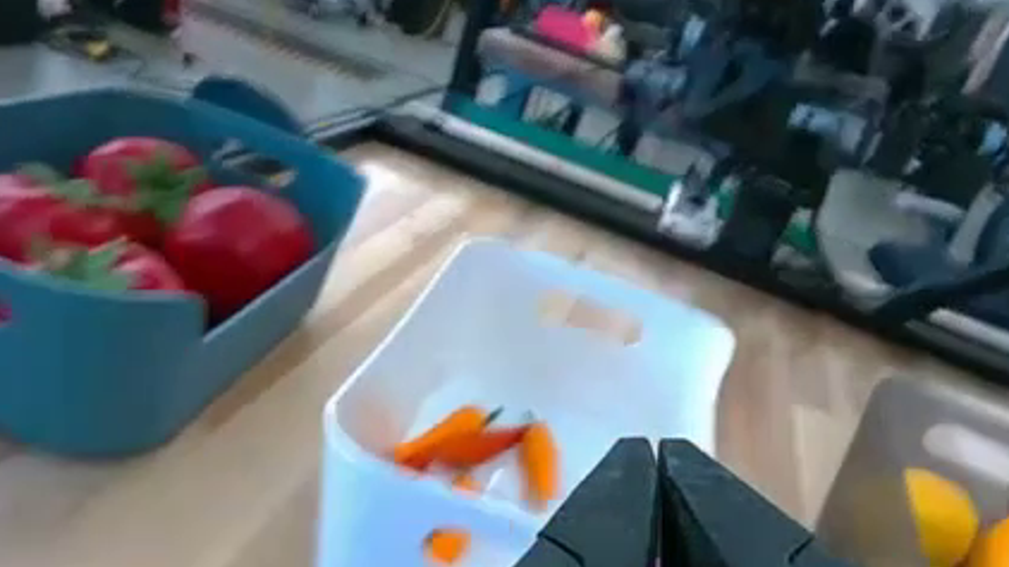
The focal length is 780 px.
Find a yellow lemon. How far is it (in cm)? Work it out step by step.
Pixel: (945, 508)
Endpoints: (933, 471), (958, 561)
Apparent size = sqrt((958 - 933)^2 + (561 - 471)^2) = 93 px
Actual size: about 4.3 cm
Distance = focal length * actual size / apparent size = 780 * 4.3 / 93 = 36.1 cm
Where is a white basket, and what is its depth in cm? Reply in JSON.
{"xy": [477, 350], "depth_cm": 39.5}
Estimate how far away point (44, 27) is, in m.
3.35
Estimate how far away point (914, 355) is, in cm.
70.4
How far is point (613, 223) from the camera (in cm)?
71.9
